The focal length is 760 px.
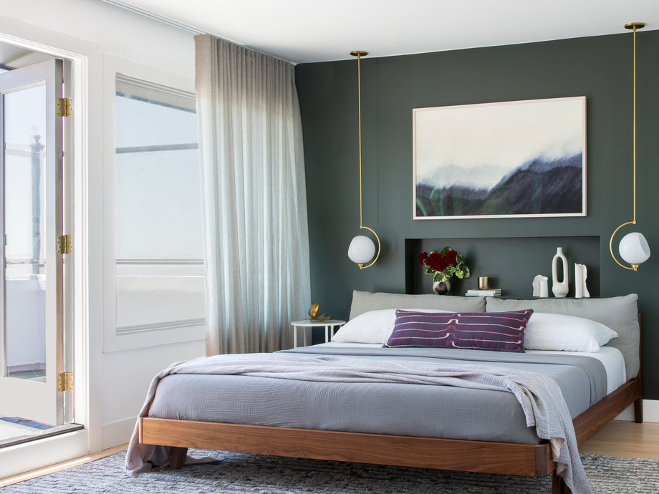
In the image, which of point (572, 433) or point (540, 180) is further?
point (540, 180)

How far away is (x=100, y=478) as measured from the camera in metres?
3.58

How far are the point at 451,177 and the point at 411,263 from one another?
723mm

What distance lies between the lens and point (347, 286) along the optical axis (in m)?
5.74

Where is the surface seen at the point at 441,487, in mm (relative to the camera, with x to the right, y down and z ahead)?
(502, 1077, 3389)

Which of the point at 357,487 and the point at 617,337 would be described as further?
the point at 617,337

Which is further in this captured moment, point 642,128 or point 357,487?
point 642,128

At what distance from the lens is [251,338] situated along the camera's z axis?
521 cm

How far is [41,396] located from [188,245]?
1.30m

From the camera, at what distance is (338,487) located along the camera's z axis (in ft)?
11.2

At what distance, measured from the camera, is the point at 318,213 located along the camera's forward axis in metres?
5.85

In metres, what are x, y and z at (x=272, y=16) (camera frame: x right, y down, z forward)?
(-0.35, -1.40, 4.57)

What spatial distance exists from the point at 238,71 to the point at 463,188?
5.81 ft

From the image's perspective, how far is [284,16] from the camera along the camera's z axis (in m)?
4.57

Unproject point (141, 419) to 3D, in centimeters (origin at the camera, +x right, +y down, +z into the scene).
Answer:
(-90, 83, 362)

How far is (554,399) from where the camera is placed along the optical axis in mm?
3089

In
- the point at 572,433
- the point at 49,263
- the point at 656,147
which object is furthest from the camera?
the point at 656,147

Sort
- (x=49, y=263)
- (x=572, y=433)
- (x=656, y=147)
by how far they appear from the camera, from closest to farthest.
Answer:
(x=572, y=433), (x=49, y=263), (x=656, y=147)

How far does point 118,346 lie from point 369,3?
2452 millimetres

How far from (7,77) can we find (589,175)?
12.3ft

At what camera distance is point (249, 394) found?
3381mm

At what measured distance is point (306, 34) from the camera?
498cm

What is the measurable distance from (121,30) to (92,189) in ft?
3.24
